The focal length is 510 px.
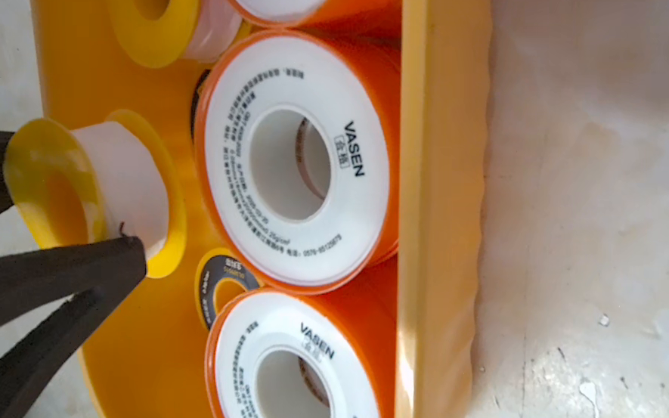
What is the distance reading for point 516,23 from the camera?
151 mm

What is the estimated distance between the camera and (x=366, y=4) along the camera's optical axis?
0.138 m

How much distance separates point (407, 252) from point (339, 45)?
60mm

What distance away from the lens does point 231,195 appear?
0.558ft

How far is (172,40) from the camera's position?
19.0 centimetres

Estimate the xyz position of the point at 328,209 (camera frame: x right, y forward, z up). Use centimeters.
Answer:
(-0.1, 14.8, 0.0)

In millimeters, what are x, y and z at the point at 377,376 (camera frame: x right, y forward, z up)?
(14, 150, -46)

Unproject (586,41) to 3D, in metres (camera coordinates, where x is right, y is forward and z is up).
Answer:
(0.074, 0.138, 0.046)

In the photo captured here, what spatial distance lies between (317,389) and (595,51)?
138 millimetres

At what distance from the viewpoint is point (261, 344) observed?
6.91 inches

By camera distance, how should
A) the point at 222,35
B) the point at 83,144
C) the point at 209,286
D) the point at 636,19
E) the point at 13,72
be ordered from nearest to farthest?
the point at 636,19 < the point at 83,144 < the point at 222,35 < the point at 209,286 < the point at 13,72

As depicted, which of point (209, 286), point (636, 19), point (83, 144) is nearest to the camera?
point (636, 19)

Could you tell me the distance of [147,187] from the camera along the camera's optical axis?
0.573 ft

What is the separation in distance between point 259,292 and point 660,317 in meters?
0.124

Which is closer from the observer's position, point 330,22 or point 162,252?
point 330,22

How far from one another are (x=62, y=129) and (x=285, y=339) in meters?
0.090

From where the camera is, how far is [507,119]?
158 millimetres

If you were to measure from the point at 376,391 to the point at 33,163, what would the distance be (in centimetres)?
12.8

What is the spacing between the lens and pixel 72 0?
206 millimetres

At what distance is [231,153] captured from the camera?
0.167 meters

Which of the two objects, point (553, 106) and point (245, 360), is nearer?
point (553, 106)
